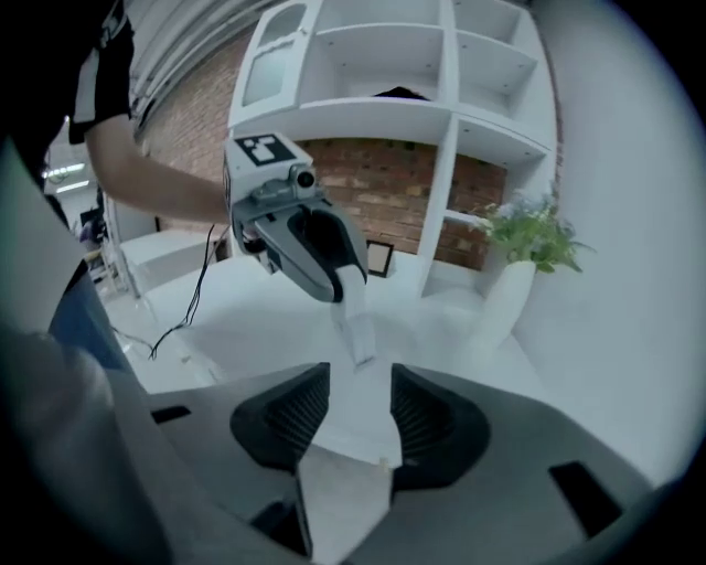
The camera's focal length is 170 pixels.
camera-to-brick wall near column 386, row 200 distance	25.2 in
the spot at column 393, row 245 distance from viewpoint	25.0 in
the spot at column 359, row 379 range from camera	9.0 in
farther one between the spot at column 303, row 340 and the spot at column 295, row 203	The spot at column 303, row 340
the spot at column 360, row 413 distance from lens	7.2 in
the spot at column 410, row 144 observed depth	20.6 in
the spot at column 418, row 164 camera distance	21.6 in
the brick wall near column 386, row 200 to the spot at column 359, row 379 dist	25.5 in
